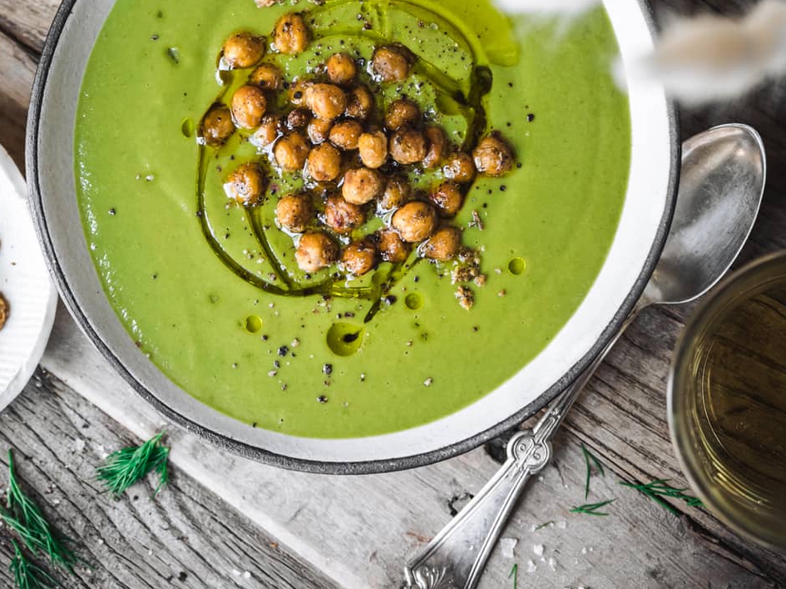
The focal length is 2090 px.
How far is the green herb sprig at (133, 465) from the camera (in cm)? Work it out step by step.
Opposite edges: (98, 479), (168, 451)
True size ~ 2.5 cm
Size in pixels = sqrt((168 - 98)**2 + (479 - 451)**2) = 75 px
Depth = focal length * true size / size in pixels = 2090 * 2.5 / 75 = 69.7 cm
